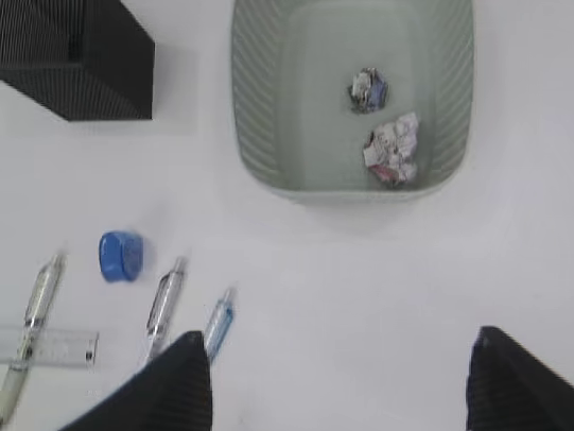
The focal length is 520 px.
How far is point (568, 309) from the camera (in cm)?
39.9
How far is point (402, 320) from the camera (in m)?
0.40
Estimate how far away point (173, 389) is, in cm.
9.5
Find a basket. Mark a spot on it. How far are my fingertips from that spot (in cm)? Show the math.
Where the fingertips would meet: pixel (336, 343), depth ≈ 12.1 cm
Basket: pixel (250, 96), depth ≈ 37.5 cm
Ahead = object depth - fingertip depth = 37.5 - 12.1 = 25.4 cm
Right of the fingertips ≈ -6.4 cm
Down from the fingertips ≈ -12.5 cm
Total distance = √(ahead² + right² + down²) = √(25.4² + (-6.4)² + (-12.5)²) = 29.0 cm
